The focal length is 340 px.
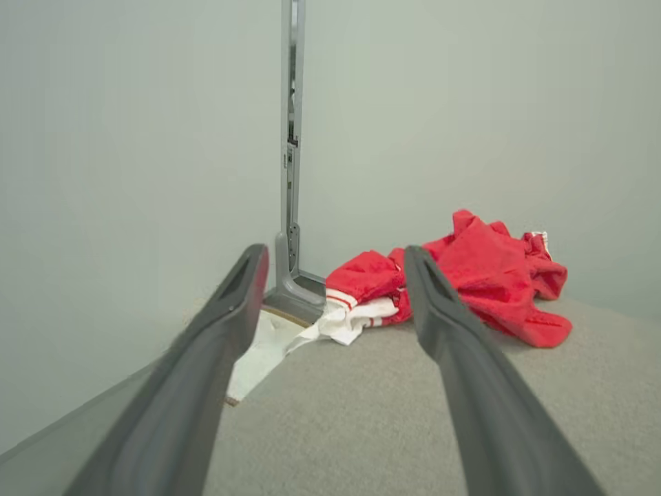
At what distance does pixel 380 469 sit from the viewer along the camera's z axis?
0.249m

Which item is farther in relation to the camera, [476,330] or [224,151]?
[224,151]

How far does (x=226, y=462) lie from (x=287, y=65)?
825mm

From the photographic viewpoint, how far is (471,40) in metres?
0.671

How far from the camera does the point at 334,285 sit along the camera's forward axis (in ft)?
1.433

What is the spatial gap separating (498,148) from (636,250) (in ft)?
1.080

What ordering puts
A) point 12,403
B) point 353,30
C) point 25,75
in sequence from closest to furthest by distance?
point 25,75 → point 12,403 → point 353,30

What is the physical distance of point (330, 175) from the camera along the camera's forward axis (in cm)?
94.8

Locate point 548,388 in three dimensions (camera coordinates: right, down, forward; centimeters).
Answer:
(20.3, 13.1, 31.4)

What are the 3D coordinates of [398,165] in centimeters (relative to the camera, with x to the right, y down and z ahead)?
(17.1, -20.7, 83.8)

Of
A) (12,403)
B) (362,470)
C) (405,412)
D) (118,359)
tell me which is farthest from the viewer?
(118,359)

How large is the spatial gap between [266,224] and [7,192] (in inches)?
21.17

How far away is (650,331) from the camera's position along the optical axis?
1.344 ft

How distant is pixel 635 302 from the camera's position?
2.195 feet

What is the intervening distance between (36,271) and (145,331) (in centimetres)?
22.9

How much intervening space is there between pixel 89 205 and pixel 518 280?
1.971 feet

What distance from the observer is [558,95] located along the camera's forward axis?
2.066ft

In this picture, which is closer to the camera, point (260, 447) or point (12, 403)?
point (260, 447)

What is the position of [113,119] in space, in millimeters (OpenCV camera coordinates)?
(-333, -198, 499)

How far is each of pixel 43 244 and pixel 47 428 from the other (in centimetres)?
30.9

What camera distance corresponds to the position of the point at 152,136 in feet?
1.831

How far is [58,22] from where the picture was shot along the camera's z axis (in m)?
0.405

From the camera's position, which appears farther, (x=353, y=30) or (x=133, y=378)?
(x=353, y=30)
